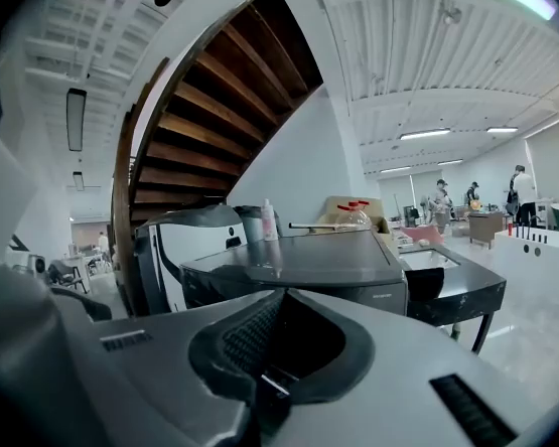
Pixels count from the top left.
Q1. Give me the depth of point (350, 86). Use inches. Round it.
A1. 59 in

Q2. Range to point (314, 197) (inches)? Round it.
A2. 66 in

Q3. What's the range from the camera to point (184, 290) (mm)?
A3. 435 mm

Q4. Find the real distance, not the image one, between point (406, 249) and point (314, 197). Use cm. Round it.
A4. 106 cm

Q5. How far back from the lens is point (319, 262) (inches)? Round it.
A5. 13 in

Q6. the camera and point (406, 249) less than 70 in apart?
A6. yes

